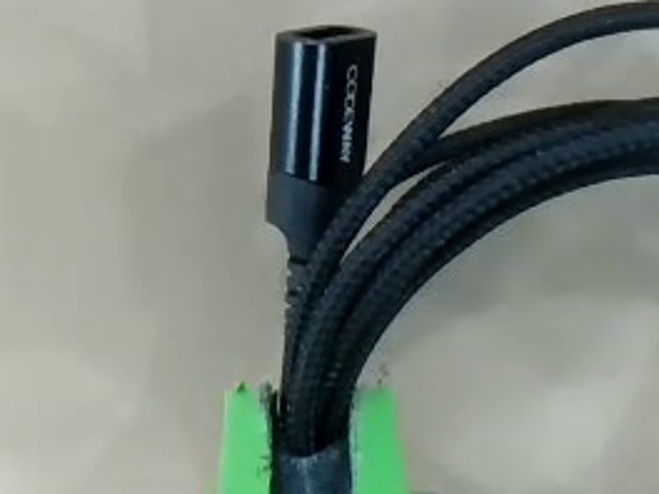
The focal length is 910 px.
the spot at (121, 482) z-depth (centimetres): 18.1
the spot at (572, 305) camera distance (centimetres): 17.6
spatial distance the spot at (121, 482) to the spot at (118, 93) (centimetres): 8.0
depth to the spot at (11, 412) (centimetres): 17.6
